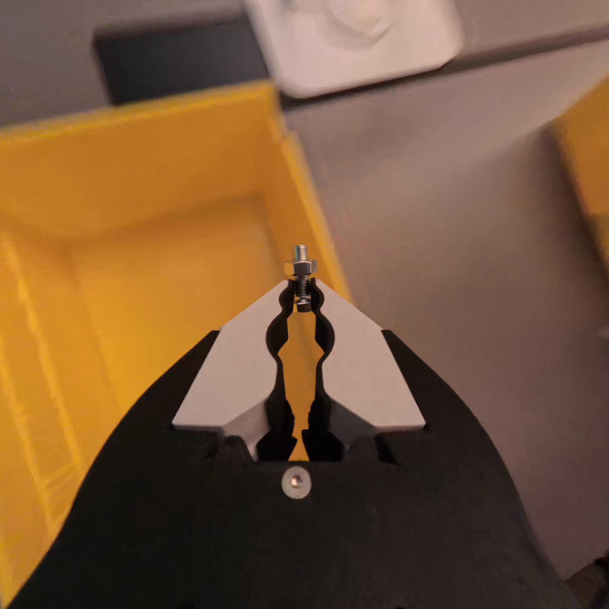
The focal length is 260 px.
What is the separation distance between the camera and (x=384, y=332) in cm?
9.4

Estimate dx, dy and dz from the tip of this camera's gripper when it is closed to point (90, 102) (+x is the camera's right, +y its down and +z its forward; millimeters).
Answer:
(-205, -180, 94)

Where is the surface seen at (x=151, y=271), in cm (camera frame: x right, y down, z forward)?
(-14.5, -3.1, 24.2)

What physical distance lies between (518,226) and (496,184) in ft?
0.19

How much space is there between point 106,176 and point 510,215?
1.340ft

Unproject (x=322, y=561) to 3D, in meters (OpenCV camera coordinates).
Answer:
(0.003, 0.041, 0.041)

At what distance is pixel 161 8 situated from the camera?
10.34 inches

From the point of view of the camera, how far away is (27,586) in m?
0.04

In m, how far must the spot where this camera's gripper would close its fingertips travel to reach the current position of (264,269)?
0.11

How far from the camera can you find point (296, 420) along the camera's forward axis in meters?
0.25

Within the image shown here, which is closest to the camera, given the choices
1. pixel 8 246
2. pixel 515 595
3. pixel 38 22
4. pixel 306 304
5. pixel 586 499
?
pixel 515 595

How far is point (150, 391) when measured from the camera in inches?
2.89

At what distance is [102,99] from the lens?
24.8cm

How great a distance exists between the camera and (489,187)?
12.08 inches

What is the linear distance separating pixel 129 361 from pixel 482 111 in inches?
18.95

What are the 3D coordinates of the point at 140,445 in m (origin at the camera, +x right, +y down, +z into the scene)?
(-0.039, 0.033, 0.060)

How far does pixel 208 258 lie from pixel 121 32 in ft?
0.80

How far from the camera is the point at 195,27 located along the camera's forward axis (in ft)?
0.87

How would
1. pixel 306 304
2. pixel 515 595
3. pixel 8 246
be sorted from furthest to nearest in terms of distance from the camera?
pixel 8 246 > pixel 306 304 > pixel 515 595

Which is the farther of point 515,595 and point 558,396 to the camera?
point 558,396

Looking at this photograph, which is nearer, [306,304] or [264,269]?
[306,304]

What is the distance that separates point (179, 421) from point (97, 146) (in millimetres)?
183

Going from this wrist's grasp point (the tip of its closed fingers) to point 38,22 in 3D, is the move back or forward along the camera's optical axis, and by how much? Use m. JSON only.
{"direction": "forward", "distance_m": 0.092}

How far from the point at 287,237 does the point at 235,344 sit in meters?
0.15

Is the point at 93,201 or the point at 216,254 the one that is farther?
the point at 216,254

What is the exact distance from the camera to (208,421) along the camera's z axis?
65 millimetres

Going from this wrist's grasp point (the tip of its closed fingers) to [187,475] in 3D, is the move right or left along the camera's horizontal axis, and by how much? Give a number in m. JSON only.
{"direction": "left", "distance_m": 0.023}
